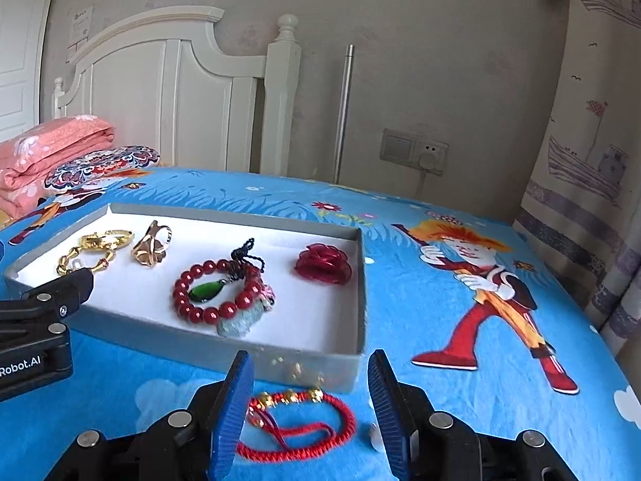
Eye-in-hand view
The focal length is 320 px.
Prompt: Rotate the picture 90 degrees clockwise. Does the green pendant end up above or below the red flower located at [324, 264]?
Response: above

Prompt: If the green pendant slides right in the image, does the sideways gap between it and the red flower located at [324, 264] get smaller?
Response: yes

